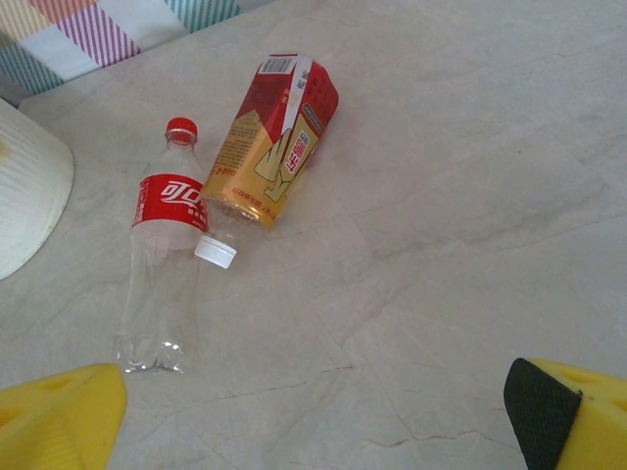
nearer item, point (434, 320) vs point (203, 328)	point (434, 320)
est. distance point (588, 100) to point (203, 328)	338 millimetres
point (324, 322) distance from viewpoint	284 millimetres
